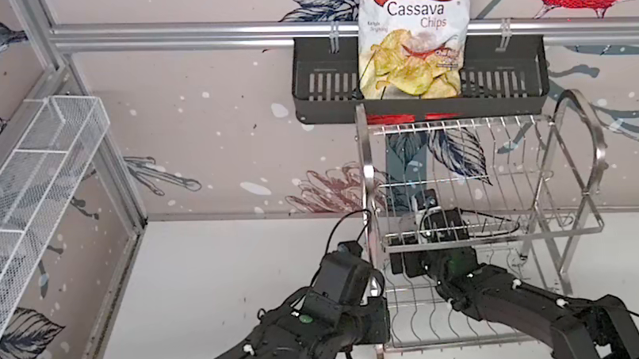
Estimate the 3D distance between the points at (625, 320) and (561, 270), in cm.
29.2
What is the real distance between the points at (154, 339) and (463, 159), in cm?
70.1
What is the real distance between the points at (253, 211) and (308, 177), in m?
0.157
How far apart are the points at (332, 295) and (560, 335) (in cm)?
26.5
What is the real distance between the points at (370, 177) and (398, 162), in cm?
45.7
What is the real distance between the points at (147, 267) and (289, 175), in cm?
34.6
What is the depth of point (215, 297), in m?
1.104
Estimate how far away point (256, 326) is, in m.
0.627
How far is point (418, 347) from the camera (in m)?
0.944
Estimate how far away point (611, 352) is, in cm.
67.6
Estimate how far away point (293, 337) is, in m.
0.624
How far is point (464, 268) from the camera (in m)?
0.877
